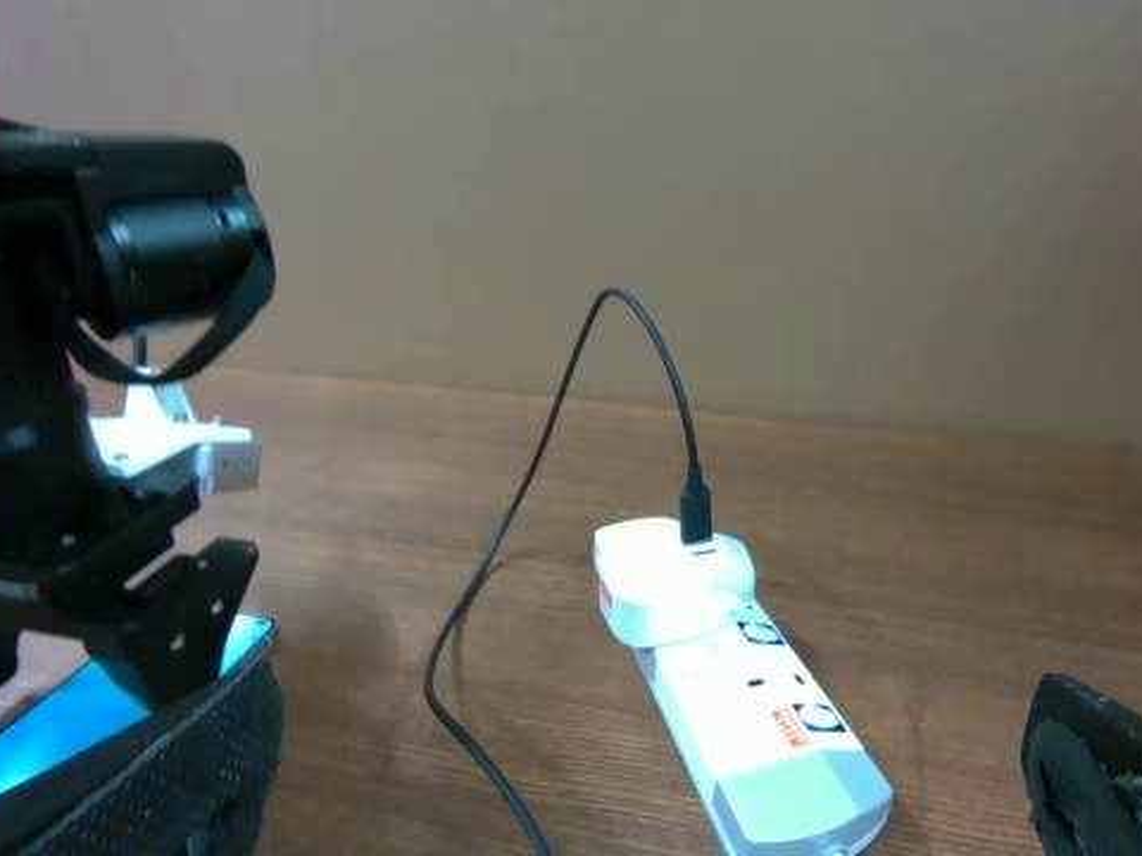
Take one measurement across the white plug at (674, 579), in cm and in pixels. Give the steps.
Physical span ≈ 6.9 cm
Edge pixels: (600, 588), (752, 570)
Span in the image = √((752 - 600)² + (588 - 570)²) = 153 px
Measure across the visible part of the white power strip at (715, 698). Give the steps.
Physical span ≈ 6.7 cm
Edge pixels: (667, 723), (799, 656)
Span in the image = √((799 - 667)² + (723 - 656)²) = 148 px
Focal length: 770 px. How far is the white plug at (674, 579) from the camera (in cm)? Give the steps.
Distance = focal length · physical span / span in the image = 770 · 6.9 / 153 = 34.7 cm
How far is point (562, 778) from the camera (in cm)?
31.0
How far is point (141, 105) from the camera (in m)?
0.624
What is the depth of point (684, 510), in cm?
35.6
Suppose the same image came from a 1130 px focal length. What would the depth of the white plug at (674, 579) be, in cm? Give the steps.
Distance = focal length · physical span / span in the image = 1130 · 6.9 / 153 = 51.0 cm
